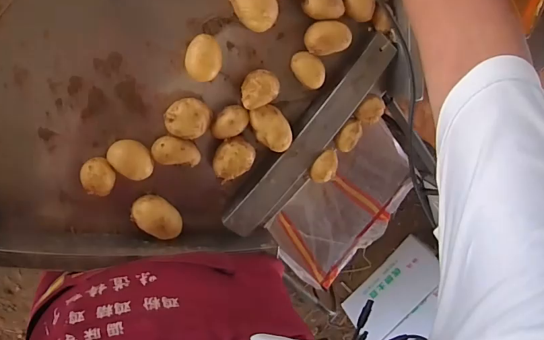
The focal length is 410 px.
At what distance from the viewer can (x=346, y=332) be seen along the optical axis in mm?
1641

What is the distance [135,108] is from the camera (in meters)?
0.432

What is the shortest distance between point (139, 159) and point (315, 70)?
215mm

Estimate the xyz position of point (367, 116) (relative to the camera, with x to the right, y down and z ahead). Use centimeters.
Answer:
(12.0, -6.2, 50.1)

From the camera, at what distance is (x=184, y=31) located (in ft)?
1.383

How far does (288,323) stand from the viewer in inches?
15.48

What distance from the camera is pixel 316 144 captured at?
1.615ft

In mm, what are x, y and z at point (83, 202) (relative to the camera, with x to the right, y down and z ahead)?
(-219, 45, 453)

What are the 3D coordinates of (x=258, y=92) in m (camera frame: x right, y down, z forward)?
(-0.014, -0.083, 0.436)

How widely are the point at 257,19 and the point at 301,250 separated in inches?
19.31

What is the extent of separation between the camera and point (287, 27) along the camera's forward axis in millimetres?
455

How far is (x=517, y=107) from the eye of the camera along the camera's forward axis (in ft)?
0.652

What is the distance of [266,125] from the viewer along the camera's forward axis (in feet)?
1.489

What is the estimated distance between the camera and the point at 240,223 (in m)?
0.501
